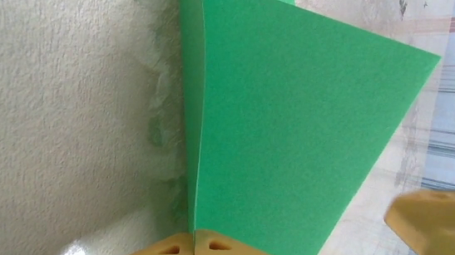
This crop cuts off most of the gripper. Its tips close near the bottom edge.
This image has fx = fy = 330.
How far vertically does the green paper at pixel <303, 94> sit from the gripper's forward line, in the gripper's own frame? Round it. 3 centimetres up
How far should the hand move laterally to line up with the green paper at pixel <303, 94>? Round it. 4 centimetres to the right
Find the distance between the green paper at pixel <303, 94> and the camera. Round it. 12 centimetres
